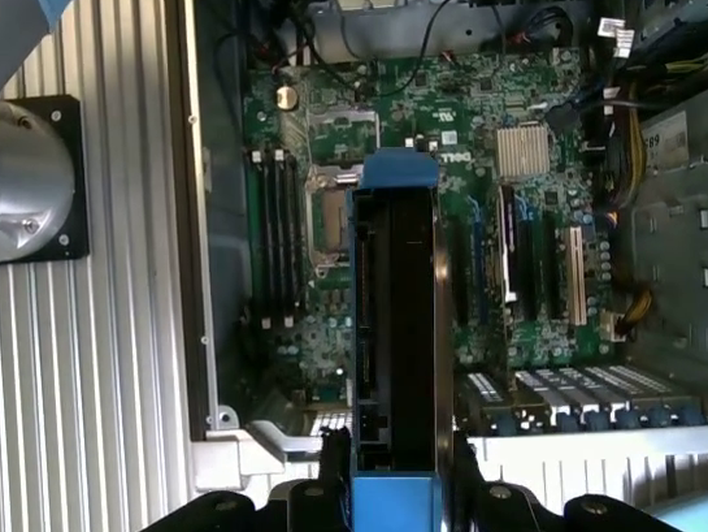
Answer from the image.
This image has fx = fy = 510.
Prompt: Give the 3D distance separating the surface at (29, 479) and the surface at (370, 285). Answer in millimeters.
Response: roughly 532 millimeters

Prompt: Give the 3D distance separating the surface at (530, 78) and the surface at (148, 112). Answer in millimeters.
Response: roughly 359 millimeters

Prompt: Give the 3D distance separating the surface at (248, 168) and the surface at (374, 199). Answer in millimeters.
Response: roughly 357 millimeters

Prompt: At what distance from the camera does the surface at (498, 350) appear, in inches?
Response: roughly 16.3 inches

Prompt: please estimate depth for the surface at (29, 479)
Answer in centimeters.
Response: roughly 49.7 centimeters

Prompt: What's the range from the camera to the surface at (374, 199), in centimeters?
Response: roughly 12.8 centimeters

